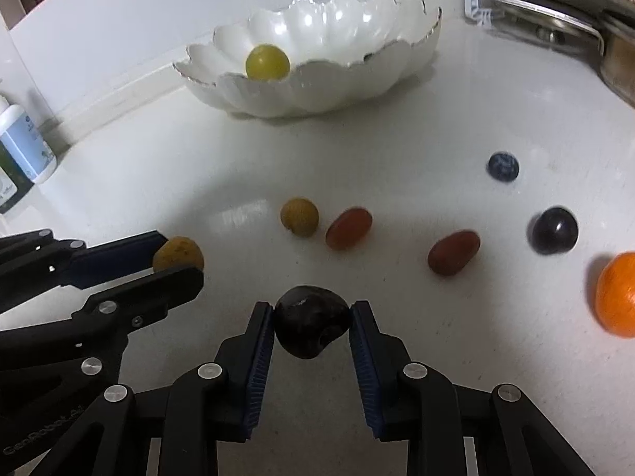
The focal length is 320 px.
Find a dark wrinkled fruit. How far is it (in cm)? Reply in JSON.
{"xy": [310, 316], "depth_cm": 11.1}
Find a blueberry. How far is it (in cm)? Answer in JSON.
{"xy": [504, 168], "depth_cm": 18.2}
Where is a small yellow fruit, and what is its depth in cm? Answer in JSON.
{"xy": [180, 250], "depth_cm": 14.0}
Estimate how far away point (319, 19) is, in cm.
38.2
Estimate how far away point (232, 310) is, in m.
0.172
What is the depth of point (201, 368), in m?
0.079
